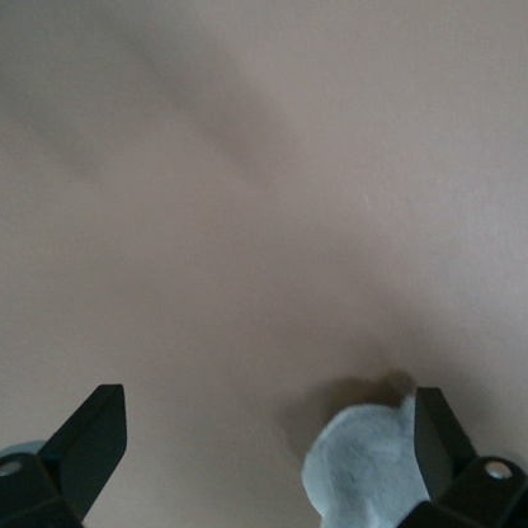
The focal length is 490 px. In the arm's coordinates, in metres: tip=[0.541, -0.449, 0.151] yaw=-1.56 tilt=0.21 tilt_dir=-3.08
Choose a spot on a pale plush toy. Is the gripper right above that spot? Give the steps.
Pale plush toy: at (363, 482)
Going straight down, the gripper lands at: (281, 255)
Error right in the picture: about 0.046 m
Error up in the picture: about -0.118 m
Picture right, in the arm's axes = (cos(yaw), sin(yaw)) = (cos(-1.56), sin(-1.56)) = (0.011, -1.000)
Picture up, in the arm's axes = (-sin(yaw), cos(yaw)) = (1.000, 0.011)
Move = error right * picture right + error up * picture up = 0.046 * (0.011, -1.000) + (-0.118) * (1.000, 0.011) = (-0.117, -0.047) m
New position = tip + move = (0.541, -0.449) + (-0.117, -0.047) = (0.424, -0.496) m
Length of the move = sqrt((-0.117)^2 + (-0.047)^2) = 0.126 m
Lined up (within 0.02 m)? 0.126 >= 0.02, so no
